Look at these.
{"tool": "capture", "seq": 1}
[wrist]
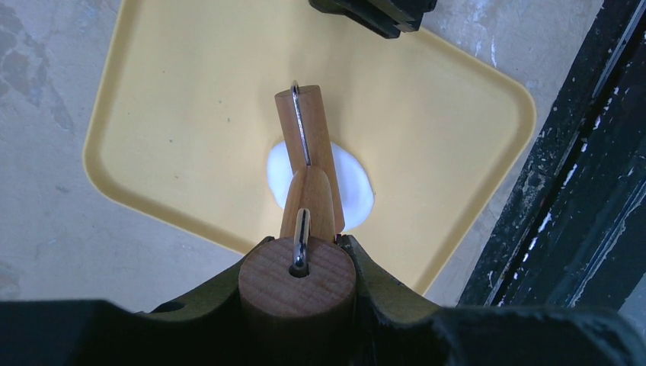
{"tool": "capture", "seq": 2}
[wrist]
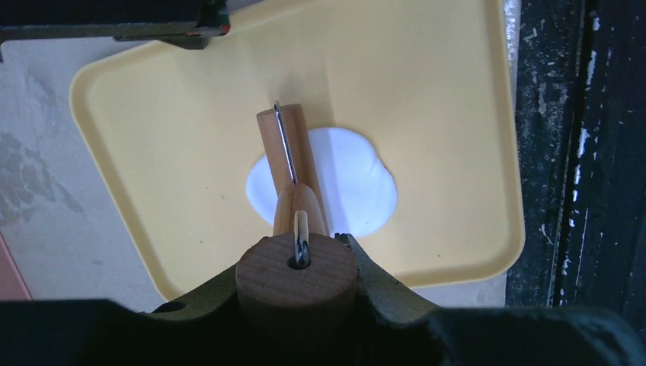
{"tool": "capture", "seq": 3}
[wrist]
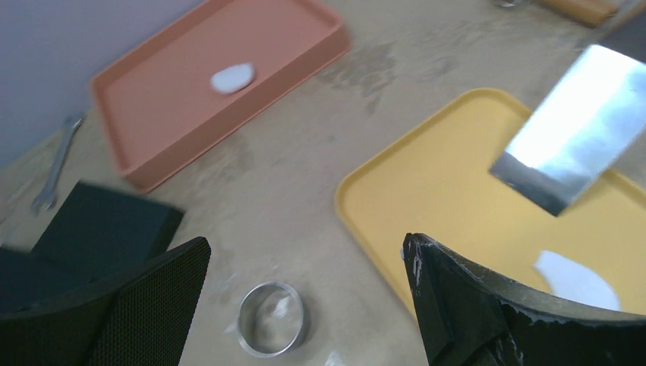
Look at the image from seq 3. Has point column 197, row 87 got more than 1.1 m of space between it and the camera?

No

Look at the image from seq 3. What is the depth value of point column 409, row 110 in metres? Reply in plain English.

About 0.379 m.

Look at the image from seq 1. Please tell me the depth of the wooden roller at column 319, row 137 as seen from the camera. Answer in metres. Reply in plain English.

Around 0.203 m.

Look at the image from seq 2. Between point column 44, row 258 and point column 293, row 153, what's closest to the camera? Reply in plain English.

Going with point column 293, row 153.

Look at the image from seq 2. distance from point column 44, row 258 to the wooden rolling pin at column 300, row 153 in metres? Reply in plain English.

About 0.306 m, straight-line.

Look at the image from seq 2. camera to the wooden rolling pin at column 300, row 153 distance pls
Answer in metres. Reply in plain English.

0.210 m.

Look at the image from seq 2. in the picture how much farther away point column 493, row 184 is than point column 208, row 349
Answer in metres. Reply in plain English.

0.168 m more distance.

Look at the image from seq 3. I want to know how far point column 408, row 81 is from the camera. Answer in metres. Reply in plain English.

Roughly 0.398 m.

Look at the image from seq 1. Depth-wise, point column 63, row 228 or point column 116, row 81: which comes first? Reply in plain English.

Point column 116, row 81 is closer to the camera.

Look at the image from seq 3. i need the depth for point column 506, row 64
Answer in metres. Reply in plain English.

It's 0.376 m away.

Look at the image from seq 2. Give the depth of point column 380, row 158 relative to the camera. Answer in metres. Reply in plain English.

Estimated at 0.236 m.

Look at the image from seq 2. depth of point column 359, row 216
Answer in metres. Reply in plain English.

It's 0.250 m away.

